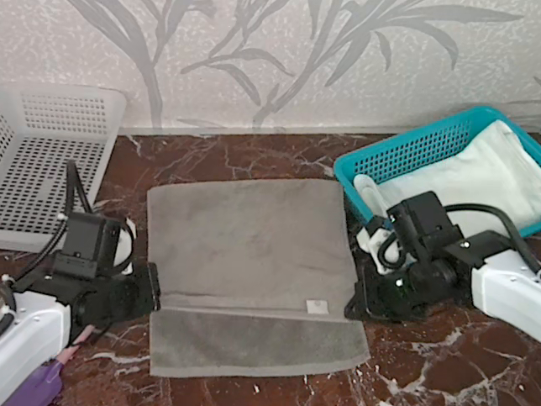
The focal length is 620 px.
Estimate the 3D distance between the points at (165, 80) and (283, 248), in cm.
40.6
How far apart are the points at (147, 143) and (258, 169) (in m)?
0.231
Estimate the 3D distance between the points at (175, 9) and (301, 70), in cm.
26.8
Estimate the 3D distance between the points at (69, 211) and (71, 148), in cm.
52.0
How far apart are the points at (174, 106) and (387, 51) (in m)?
0.428
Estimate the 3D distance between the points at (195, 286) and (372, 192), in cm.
33.5
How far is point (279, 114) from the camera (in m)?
1.270
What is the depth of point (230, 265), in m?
1.030
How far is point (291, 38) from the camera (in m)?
1.130
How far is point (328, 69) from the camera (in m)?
1.186
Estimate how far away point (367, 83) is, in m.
1.212
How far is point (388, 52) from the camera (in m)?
1.157
